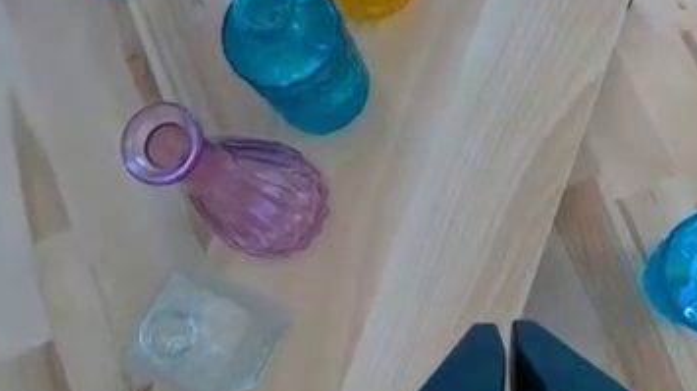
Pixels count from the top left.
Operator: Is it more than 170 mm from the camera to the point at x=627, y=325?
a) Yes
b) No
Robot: a
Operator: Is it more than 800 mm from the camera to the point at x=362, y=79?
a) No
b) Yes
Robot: a
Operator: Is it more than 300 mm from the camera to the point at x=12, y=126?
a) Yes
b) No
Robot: a
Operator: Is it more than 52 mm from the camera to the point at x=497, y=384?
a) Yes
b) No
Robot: a
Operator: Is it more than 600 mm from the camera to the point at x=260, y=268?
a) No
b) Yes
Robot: a
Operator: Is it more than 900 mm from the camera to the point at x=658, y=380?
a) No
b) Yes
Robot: a
